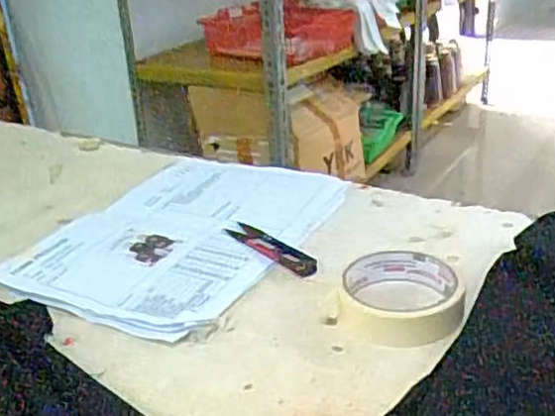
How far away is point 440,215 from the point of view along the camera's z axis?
61.2cm

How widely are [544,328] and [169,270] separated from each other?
28.9 centimetres

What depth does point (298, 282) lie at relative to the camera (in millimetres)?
522

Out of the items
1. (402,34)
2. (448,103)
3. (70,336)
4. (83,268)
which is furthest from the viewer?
(448,103)

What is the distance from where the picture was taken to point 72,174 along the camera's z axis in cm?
77.2

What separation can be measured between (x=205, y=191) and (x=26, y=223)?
0.603ft

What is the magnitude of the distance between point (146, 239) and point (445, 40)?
2353mm

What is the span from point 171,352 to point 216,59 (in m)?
1.200

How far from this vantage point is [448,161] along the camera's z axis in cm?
285.5

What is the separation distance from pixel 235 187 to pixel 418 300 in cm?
24.9

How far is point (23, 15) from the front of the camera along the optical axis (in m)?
2.019

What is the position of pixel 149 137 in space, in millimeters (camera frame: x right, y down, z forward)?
(-378, -209, 1963)

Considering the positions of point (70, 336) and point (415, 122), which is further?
point (415, 122)

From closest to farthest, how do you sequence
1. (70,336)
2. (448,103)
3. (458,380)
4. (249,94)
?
(458,380) < (70,336) < (249,94) < (448,103)

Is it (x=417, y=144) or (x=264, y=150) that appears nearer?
(x=264, y=150)

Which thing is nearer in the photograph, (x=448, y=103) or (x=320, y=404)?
(x=320, y=404)

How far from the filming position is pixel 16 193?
740mm

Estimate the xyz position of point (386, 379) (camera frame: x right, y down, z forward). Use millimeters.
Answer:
(67, 107, 411)

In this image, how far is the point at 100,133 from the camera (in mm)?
2291

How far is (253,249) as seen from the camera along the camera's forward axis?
56.9cm

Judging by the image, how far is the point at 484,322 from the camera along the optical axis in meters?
0.423

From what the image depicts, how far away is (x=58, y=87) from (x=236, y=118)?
0.782 meters

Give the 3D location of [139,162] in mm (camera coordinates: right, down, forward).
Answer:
(-165, -54, 793)
